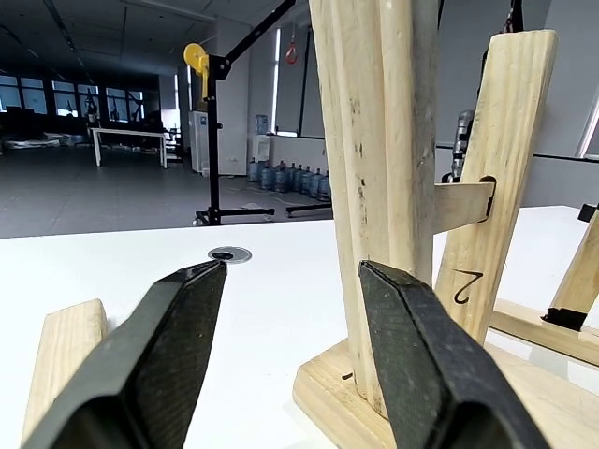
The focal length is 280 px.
camera to the surface at (401, 238) distance pls
(Unit: millimeters) Answer: Somewhere near 105mm.
The surface at (126, 235) vs the surface at (534, 95): is the first one farther from the camera? Answer: yes
The surface at (585, 282) — depth (millimeters)? Answer: About 244mm from the camera.
